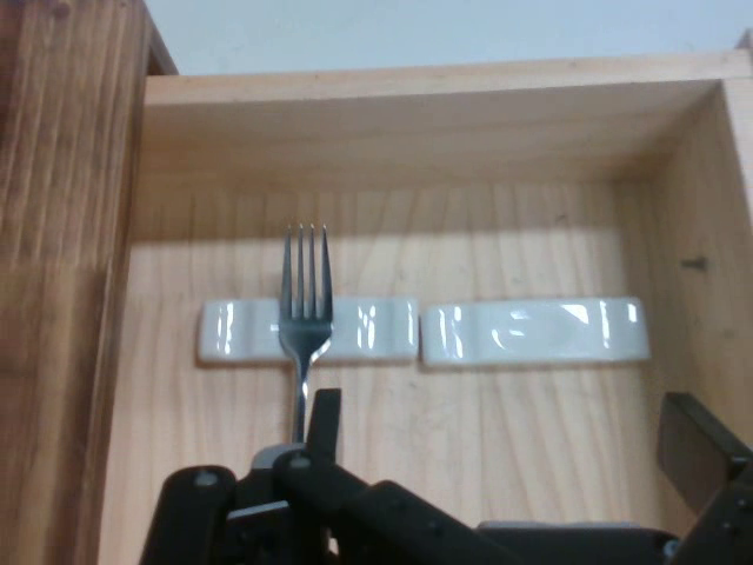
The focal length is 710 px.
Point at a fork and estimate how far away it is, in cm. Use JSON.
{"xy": [304, 323], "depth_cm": 37.3}
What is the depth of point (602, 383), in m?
0.369
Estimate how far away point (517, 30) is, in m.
0.463
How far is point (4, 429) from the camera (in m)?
0.258
